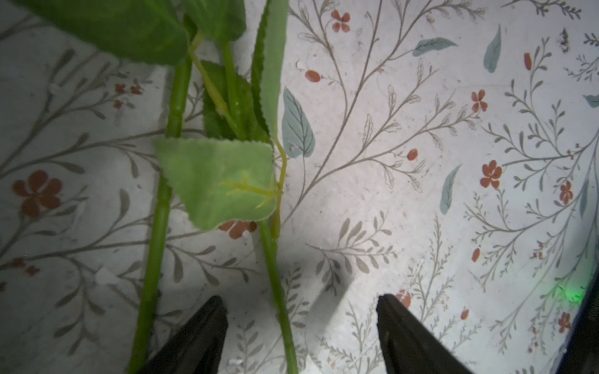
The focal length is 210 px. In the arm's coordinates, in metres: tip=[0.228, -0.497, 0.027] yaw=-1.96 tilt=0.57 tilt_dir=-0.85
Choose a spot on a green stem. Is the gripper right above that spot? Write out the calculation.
Green stem: pixel (278, 292)
Spot straight below the gripper: (293, 294)
Gap right in the image: about -0.008 m
Gap up in the image: about 0.002 m
Image right, in the arm's axes = (cos(yaw), sin(yaw)) = (cos(-1.96), sin(-1.96)) = (-0.379, -0.925)
Image up, in the arm's axes = (-sin(yaw), cos(yaw)) = (0.925, -0.379)
Move = gap right * image right + gap up * image up = -0.008 * (-0.379, -0.925) + 0.002 * (0.925, -0.379) = (0.005, 0.007) m
Target = tip + move = (0.228, -0.497) + (0.005, 0.007) = (0.233, -0.490) m
Length of the move = sqrt(0.005^2 + 0.007^2) = 0.009 m
Lined up (within 0.02 m)? 0.009 < 0.02, so yes
